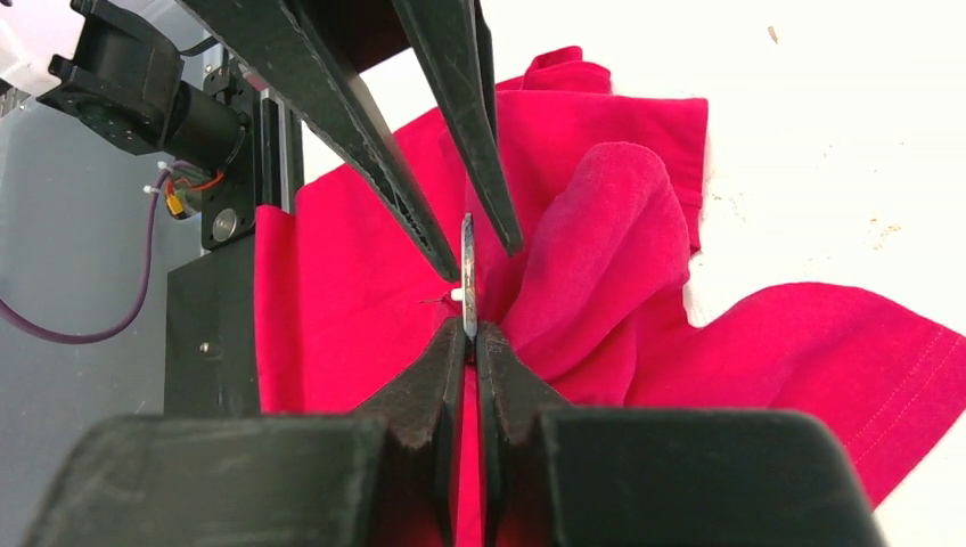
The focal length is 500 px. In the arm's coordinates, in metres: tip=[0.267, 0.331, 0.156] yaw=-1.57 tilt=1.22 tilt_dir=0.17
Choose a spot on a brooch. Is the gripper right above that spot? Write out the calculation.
Brooch: pixel (467, 268)
Spot straight below the gripper: (584, 376)
Offset right in the picture ≈ 0.009 m, after correcting for the viewing angle (in raw pixels, the point is left of the landing spot)
Offset up in the picture ≈ 0.014 m
Picture right, in the arm's axes = (cos(yaw), sin(yaw)) = (cos(-1.57), sin(-1.57)) = (0.001, -1.000)
Picture up, in the arm's axes = (-sin(yaw), cos(yaw)) = (1.000, 0.001)
Move = offset right · picture right + offset up · picture up = 0.009 · (0.001, -1.000) + 0.014 · (1.000, 0.001) = (0.014, -0.009) m
New position = tip + move = (0.267, 0.331) + (0.014, -0.009) = (0.281, 0.322) m
Length of the move = √(0.014² + (-0.009)²) = 0.017 m
Lined up (within 0.02 m)? 0.017 < 0.02, so yes
